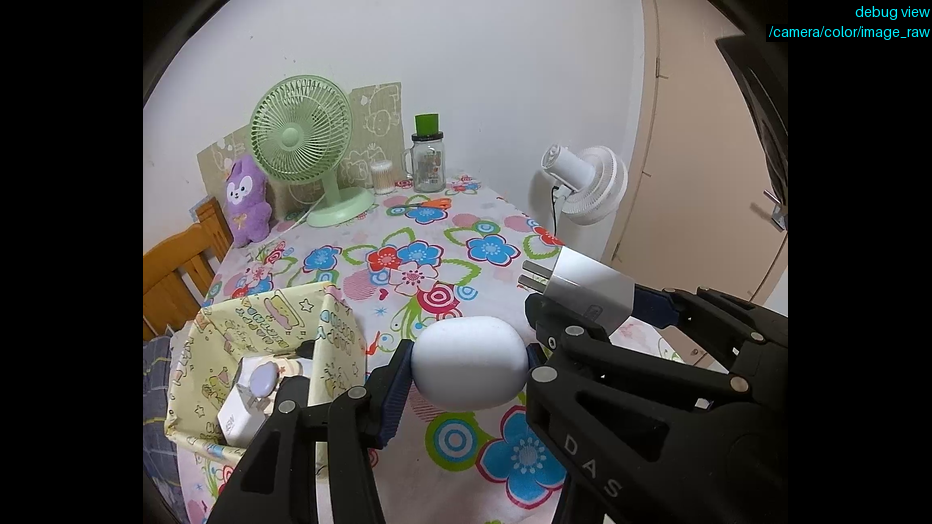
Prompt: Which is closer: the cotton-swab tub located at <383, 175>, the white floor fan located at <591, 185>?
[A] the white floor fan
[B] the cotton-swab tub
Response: B

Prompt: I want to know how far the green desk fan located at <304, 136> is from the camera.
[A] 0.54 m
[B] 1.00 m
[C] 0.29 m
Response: C

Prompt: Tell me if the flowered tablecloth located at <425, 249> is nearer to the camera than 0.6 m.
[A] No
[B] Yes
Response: B

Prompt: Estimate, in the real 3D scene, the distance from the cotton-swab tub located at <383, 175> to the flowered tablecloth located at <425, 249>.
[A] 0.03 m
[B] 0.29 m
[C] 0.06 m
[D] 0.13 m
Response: B

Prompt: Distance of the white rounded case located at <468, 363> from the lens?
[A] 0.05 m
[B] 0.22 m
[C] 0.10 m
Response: C

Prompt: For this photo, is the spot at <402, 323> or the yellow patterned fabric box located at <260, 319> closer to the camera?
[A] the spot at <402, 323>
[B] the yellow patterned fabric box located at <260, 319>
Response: B

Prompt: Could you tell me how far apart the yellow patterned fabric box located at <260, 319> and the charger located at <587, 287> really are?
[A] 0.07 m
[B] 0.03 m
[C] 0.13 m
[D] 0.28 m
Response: D

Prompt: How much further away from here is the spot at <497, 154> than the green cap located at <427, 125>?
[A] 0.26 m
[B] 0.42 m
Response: A

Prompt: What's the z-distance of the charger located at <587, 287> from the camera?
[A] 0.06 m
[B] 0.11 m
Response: B

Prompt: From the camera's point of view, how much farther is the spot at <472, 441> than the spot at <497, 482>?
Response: 0.03 m

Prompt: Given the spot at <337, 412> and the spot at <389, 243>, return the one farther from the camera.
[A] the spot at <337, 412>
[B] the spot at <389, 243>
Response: B

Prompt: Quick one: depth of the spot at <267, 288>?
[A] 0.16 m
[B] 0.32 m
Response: B

